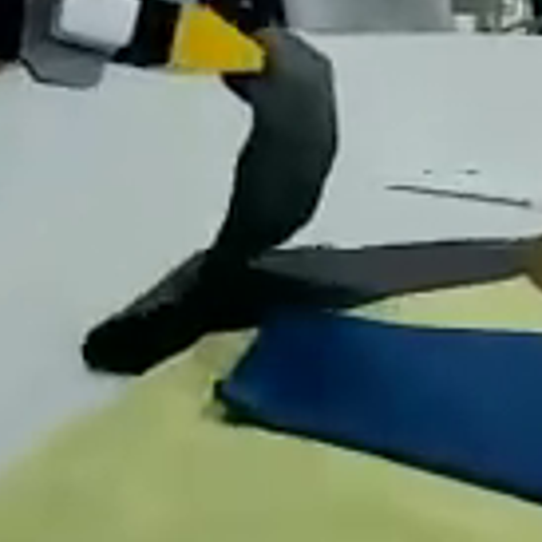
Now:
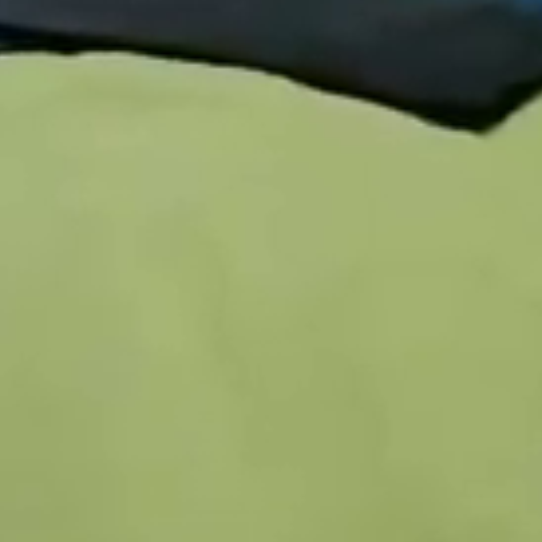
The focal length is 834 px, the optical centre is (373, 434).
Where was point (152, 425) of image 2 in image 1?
out of view
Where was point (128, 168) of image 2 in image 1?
out of view
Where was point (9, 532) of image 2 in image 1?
out of view
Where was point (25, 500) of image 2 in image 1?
out of view
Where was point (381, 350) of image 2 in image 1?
out of view
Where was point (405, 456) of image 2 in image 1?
out of view
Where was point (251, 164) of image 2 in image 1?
out of view
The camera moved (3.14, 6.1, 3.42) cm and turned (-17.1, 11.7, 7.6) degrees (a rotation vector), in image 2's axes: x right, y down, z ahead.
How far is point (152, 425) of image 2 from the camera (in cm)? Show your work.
In image 1: out of view, so can't triangulate
Estimated depth ≈ 16.8 cm
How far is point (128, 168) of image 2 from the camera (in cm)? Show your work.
In image 1: out of view, so can't triangulate
Estimated depth ≈ 22.5 cm
